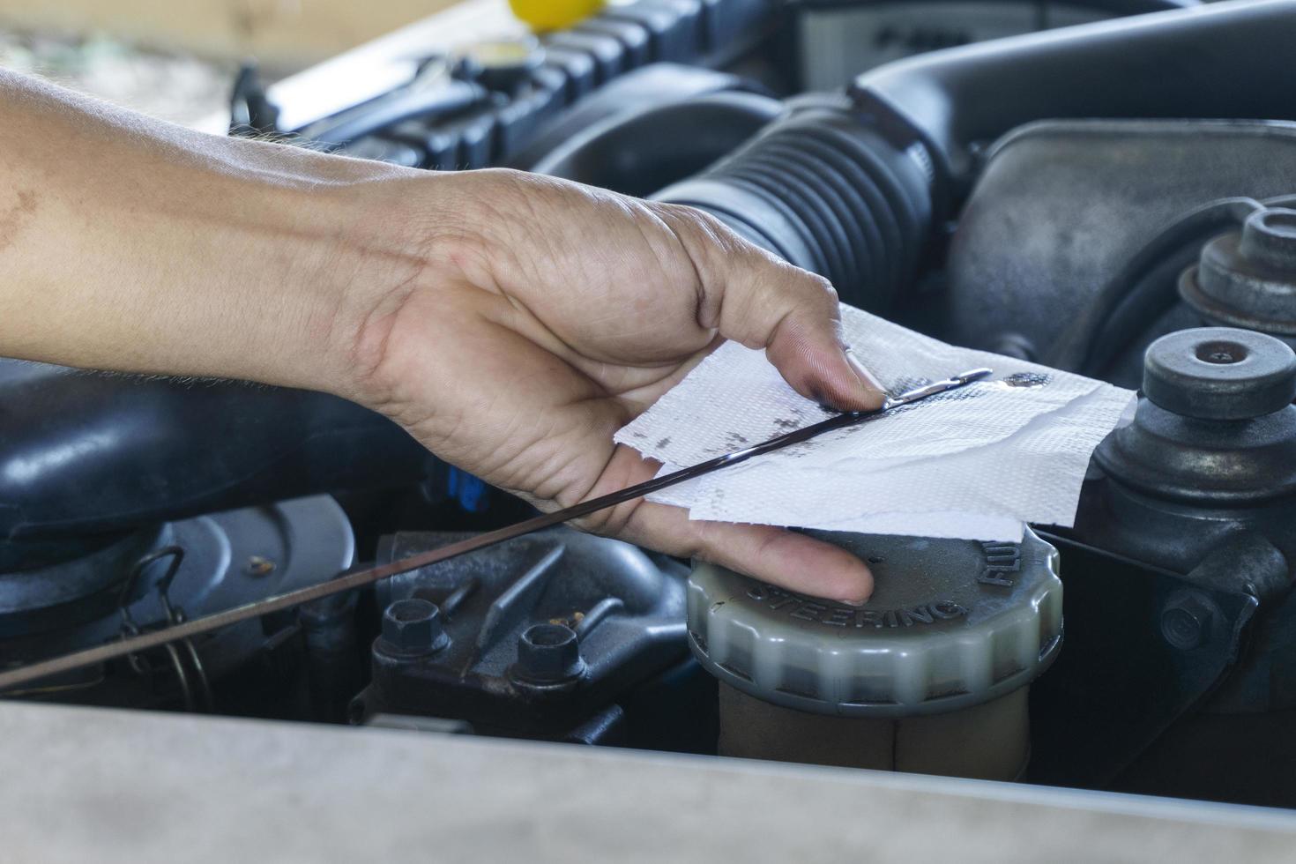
Q1. Estimate how far from the lens the black rubber hose @ column 824, row 197 is. (Unit: centimetres)
A1. 61.3 cm.

Q2. Is the gap between the camera and the white paper towel @ column 890, row 455 smaller than 100 cm?
A2. Yep.

Q3. The power steering reservoir cap @ column 888, row 637 is how far from the camera, in centimetres?
A3. 38.4 cm.

Q4. The power steering reservoir cap @ column 888, row 637 from the white paper towel @ column 890, row 455, distance, in centimetres?
A4. 5.4 cm.

Q5. please estimate depth for pixel column 459, row 116
(Unit: centimetres)
A5. 74.5 cm.

